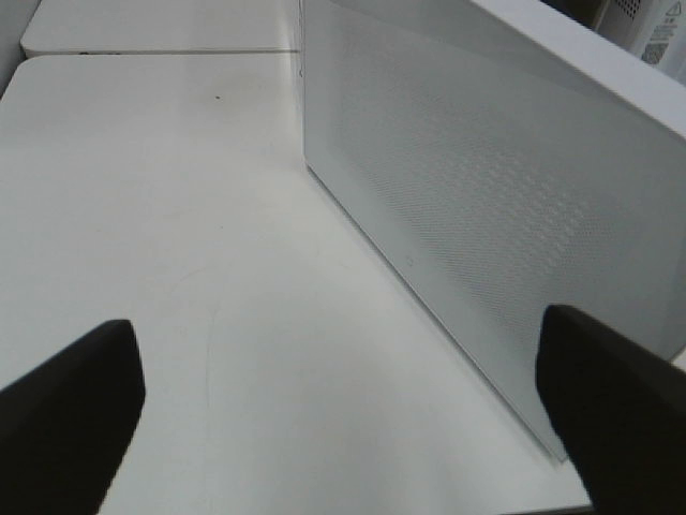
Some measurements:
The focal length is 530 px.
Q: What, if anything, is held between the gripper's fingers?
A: The gripper isn't holding anything.
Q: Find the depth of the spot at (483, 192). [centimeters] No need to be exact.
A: 33
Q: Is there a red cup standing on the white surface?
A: No, there isn't.
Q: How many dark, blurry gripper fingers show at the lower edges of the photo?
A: Two
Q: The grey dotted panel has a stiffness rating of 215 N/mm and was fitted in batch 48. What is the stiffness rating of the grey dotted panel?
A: The grey dotted panel has a stiffness rating of 215 N/mm.
